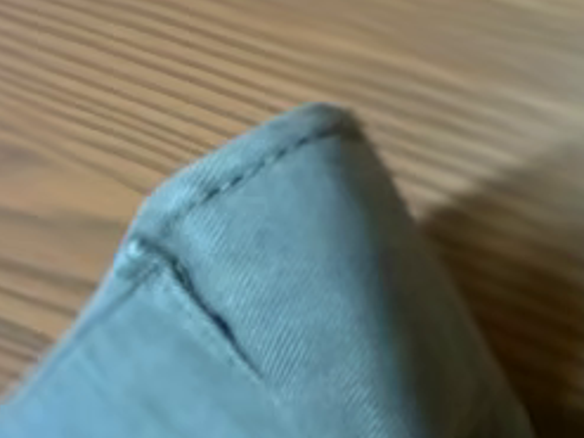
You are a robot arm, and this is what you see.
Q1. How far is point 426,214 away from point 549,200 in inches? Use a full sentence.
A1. Measured in 3D, the distance from point 426,214 to point 549,200 is 1.1 in.

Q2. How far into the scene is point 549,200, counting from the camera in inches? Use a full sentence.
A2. Seen from the camera, point 549,200 lies at a depth of 5.9 in.

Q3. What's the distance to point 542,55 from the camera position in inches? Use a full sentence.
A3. As far as I can tell, point 542,55 is 6.0 in from the camera.

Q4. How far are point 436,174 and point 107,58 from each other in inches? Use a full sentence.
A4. A straight line from point 436,174 to point 107,58 would be 4.4 in long.

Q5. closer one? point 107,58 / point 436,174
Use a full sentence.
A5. Comparing point 107,58 and point 436,174, the smaller distance from the camera belongs to point 436,174.

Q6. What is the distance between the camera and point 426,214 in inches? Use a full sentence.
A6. Point 426,214 sits 6.5 in from the camera.

